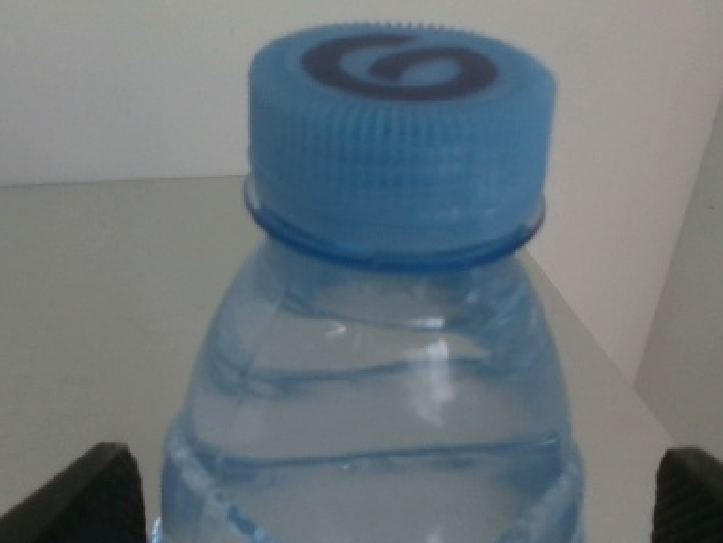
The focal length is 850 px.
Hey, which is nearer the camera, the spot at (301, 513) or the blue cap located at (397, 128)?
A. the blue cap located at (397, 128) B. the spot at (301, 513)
B

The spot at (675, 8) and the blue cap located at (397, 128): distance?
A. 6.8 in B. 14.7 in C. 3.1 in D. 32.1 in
A

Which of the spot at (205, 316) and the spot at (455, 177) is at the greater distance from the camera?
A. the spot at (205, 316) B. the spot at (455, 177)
B

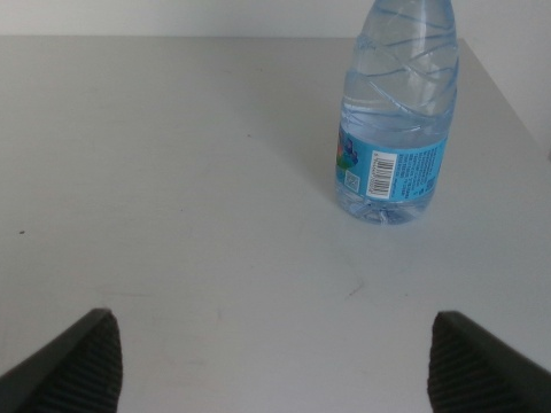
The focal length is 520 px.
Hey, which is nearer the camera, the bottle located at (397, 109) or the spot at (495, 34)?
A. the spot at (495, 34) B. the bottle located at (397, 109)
B

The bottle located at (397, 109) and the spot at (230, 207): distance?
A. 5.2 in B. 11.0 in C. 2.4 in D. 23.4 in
A

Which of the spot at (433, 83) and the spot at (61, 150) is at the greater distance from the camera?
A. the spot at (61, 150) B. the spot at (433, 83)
A

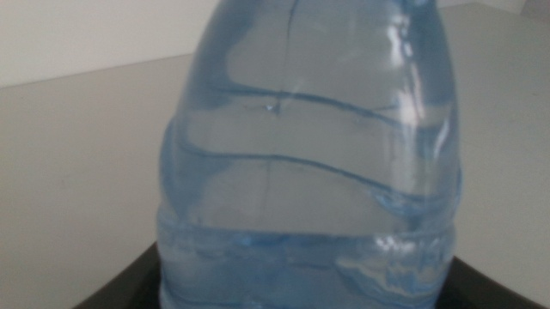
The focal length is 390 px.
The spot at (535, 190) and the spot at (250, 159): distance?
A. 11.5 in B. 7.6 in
B

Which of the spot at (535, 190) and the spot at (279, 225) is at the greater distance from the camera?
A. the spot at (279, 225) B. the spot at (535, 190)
B

